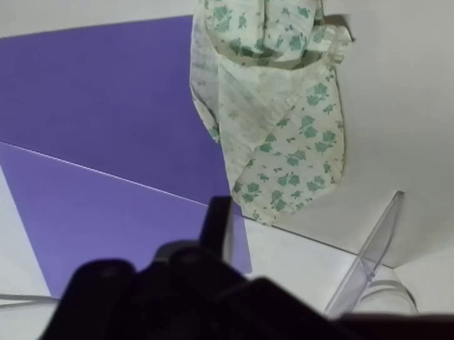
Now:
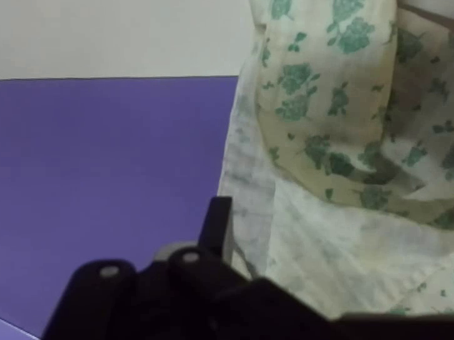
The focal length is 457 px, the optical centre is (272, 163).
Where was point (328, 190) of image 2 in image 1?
[243, 63]
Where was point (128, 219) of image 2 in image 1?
[144, 96]
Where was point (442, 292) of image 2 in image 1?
[302, 109]
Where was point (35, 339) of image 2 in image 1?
[98, 172]
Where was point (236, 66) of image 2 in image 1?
[191, 10]
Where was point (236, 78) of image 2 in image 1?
[192, 16]
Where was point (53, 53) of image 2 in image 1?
[93, 12]
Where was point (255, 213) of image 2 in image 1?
[209, 82]
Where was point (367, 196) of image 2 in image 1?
[260, 62]
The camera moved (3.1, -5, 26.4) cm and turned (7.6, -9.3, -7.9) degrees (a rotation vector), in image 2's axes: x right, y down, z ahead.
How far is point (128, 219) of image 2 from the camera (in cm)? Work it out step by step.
Same point in image 1: (144, 96)
Lens distortion: small
Corrected for the turn = (144, 96) rotated by (-7.6, 9.3, 7.9) degrees = (228, 147)
Disparity in x = 228 - 128 = 100 px
Pixels from centre = 228 - 272 = -44 px
Depth = (focal length * move right - pixels from centre * move ahead) / disparity = (457 * 3.1 - (-44) * 26.4) / 100 = (1416.7 - (-1161.6)) / 100 = 2578.3 / 100 = 25.8 cm
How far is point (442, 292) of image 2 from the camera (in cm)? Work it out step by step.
Same point in image 1: (302, 109)
Lens distortion: small
Corrected for the turn = (302, 109) rotated by (-7.6, 9.3, 7.9) degrees = (381, 179)
Disparity in y = 179 - 292 = -113 px
Pixels from centre = 179 - 163 = 16 px
Depth = (focal length * move down - pixels from centre * move ahead) / disparity = (457 * (-5) - 16 * 26.4) / (-113) = (-2285 - 422.4) / (-113) = -2707.4 / (-113) = 24.0 cm
